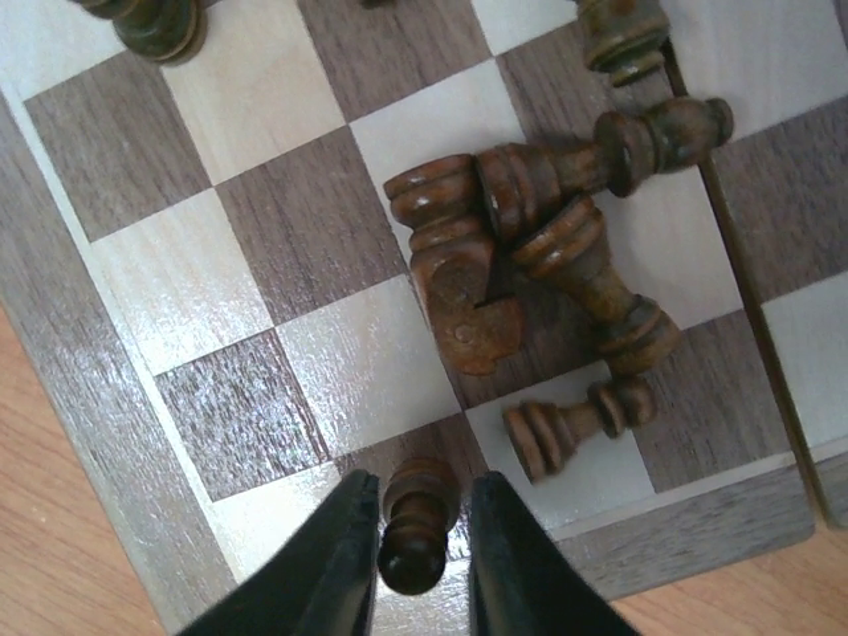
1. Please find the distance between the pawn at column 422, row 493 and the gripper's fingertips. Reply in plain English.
The Euclidean distance from the gripper fingertips to the pawn at column 422, row 493 is 0.4 centimeters.
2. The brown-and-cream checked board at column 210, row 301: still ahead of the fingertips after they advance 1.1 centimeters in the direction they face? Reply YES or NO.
YES.
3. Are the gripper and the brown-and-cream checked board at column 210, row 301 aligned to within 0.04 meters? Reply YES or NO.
NO.
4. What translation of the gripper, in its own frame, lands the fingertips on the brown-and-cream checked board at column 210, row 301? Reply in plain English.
In the end effector's own frame, reaching the brown-and-cream checked board at column 210, row 301 takes a move of 4.6 centimeters left, 2.6 centimeters up and 2.6 centimeters forward.
